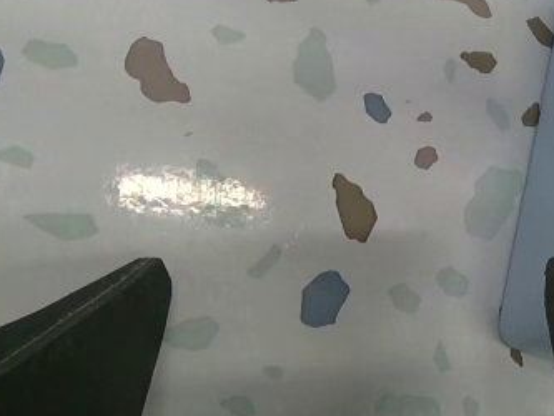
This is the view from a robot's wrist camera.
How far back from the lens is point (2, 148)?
0.158m, roughly.

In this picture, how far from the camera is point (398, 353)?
Point (398, 353) sits about 0.176m away.

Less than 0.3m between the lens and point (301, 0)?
yep

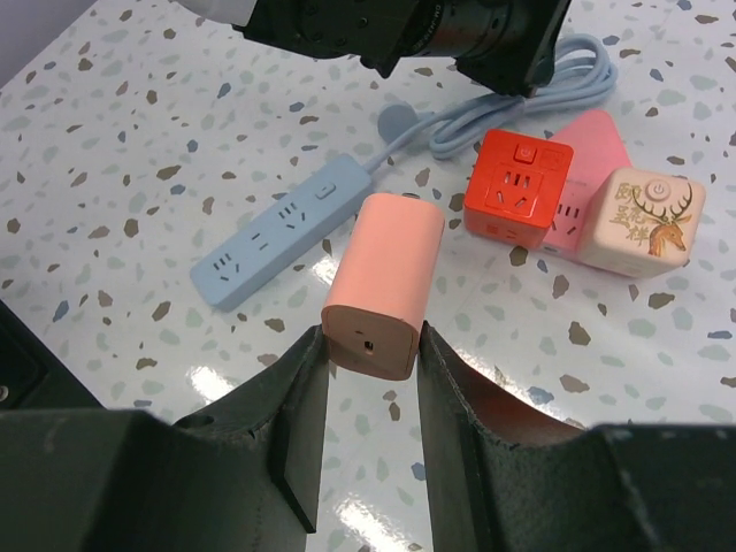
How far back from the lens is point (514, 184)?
0.301m, roughly.

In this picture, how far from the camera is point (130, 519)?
Point (130, 519) sits about 0.037m away.

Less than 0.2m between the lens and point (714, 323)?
nope

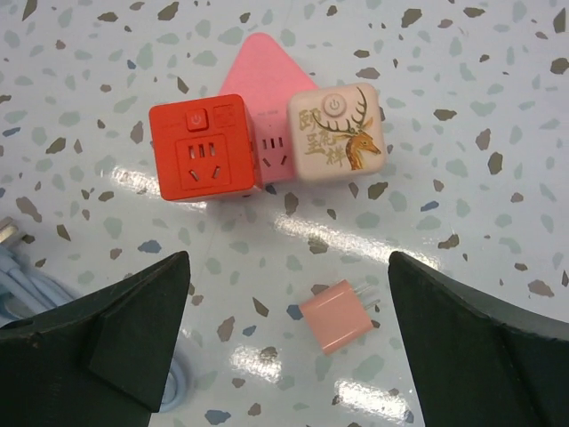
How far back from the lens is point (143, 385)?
0.105m, roughly.

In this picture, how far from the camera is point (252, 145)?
Point (252, 145) sits about 0.224m away.

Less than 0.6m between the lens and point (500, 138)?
yep

